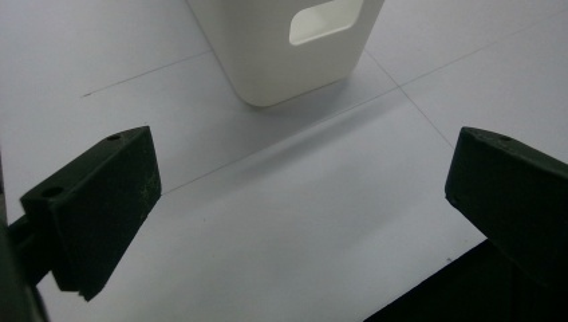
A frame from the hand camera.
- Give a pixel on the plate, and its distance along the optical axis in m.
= Not found
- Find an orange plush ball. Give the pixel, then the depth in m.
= Can't see any orange plush ball
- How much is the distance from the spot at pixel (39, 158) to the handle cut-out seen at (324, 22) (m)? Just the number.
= 0.212
